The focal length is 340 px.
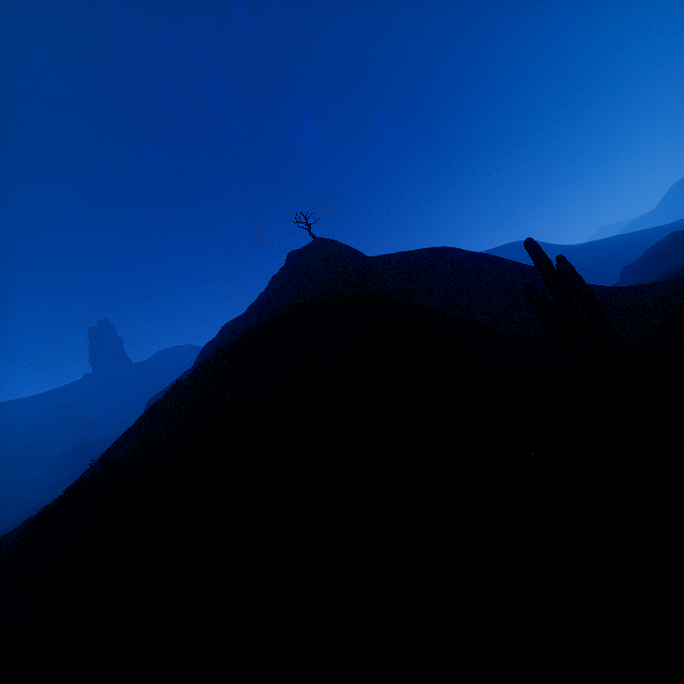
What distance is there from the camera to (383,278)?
23.5 meters

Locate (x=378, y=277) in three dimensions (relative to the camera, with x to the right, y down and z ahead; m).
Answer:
(2.46, -4.31, 22.81)

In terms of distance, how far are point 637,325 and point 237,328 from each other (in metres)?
32.6

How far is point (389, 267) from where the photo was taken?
25.9m

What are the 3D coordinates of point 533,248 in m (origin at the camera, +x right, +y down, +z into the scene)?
(5.59, -2.72, 9.96)

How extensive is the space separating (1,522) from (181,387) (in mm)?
87046

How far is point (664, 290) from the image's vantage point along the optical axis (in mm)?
18797

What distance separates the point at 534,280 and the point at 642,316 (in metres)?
9.94

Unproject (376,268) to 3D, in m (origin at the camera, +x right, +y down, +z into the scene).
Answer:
(2.57, -5.41, 25.27)

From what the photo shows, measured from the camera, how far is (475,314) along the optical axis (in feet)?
61.2

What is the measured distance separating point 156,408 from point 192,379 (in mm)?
4071

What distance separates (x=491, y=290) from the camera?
2580cm

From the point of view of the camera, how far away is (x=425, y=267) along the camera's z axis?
28.5m

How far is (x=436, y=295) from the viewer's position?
83.0 feet

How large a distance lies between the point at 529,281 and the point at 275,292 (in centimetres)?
2364

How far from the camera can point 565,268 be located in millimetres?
9164

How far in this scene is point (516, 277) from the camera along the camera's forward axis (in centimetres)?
2636
